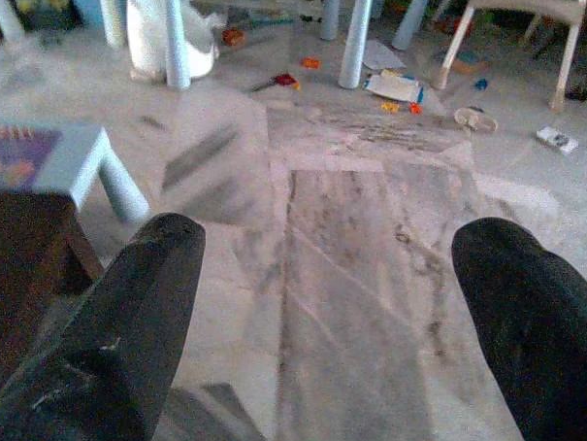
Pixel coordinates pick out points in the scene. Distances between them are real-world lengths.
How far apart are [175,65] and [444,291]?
1.141 m

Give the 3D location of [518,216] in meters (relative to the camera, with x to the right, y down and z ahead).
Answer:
(0.696, -0.013, 1.201)

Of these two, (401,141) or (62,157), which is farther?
(401,141)

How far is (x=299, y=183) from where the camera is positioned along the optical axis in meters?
1.185

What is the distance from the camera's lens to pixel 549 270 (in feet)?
0.239

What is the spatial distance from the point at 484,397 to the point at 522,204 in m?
0.674

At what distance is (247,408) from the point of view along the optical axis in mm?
772

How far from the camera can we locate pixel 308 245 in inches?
40.77

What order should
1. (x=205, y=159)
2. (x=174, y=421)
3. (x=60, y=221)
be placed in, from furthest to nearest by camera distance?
(x=205, y=159) > (x=174, y=421) > (x=60, y=221)

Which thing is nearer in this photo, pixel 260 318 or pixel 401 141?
pixel 260 318

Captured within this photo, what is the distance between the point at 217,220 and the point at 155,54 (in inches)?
29.73

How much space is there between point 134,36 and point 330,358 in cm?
129.5

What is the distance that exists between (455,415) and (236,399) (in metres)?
0.444

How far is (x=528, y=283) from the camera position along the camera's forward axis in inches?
2.80

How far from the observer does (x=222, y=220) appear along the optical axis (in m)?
1.061

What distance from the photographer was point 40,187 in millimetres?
717

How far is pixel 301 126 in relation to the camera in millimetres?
1374

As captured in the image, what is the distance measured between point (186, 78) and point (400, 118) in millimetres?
800

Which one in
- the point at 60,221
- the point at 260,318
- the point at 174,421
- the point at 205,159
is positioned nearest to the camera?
the point at 60,221

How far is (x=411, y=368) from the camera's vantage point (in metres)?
0.850

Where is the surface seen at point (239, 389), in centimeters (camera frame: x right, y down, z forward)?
(-10.7, 33.6, 79.3)

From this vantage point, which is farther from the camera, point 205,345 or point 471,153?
point 471,153

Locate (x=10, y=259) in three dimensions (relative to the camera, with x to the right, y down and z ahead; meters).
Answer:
(-0.329, 0.046, 0.467)
